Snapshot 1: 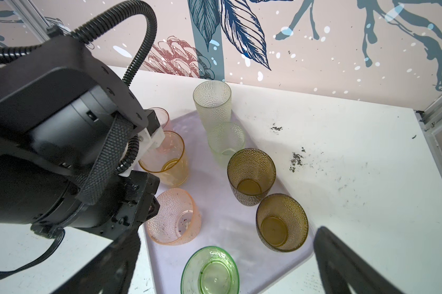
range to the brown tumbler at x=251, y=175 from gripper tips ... 274mm
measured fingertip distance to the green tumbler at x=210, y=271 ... 253mm
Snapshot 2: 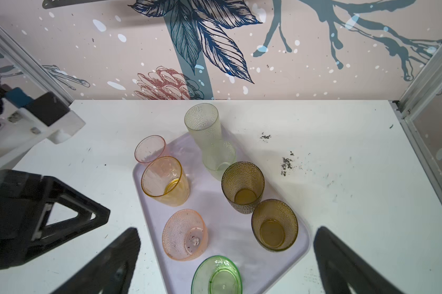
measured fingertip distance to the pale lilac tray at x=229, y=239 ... 299mm
